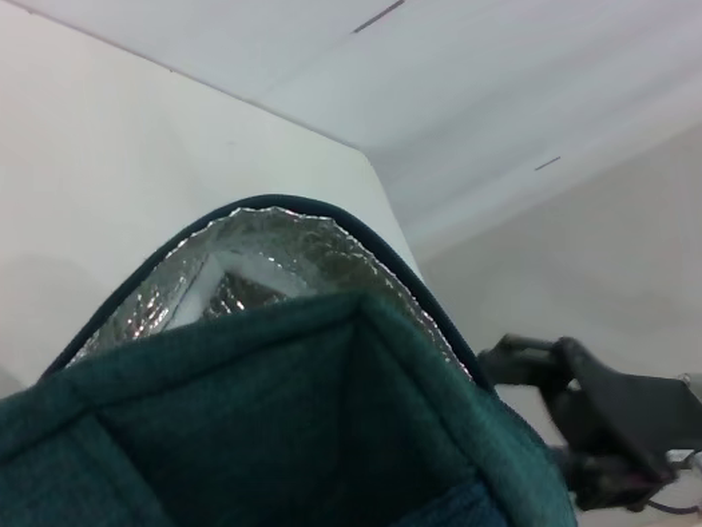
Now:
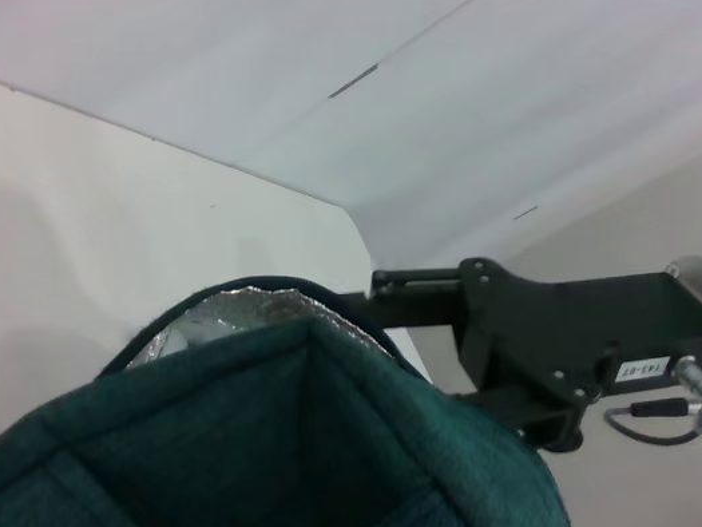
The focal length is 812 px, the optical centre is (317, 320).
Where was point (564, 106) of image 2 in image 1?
[598, 49]
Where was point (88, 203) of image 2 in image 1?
[101, 135]
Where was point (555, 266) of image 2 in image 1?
[576, 219]
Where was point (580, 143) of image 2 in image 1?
[612, 90]
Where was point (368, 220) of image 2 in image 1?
[388, 164]
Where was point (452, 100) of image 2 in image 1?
[482, 39]
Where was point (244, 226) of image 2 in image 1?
[260, 166]
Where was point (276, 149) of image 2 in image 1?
[296, 85]
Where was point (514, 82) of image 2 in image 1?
[547, 21]
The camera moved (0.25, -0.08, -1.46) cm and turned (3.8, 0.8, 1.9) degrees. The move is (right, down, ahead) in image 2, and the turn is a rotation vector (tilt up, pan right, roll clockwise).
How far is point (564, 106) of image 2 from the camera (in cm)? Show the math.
In image 1: (598, 49)
Lens distortion: small
With the camera's turn undone = (598, 49) rotated by (-3.8, -0.8, -1.9) degrees = (572, 100)
Disparity in x = 572 − 564 = 8 px, too small to triangulate
Depth by eye ≈ 87.4 cm
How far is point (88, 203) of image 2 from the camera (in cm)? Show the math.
In image 1: (101, 135)
Lens distortion: small
With the camera's turn undone = (101, 135) rotated by (-3.8, -0.8, -1.9) degrees = (87, 198)
Disparity in y = 198 − 203 = -5 px, too small to triangulate
Depth by eye ≈ 49.7 cm
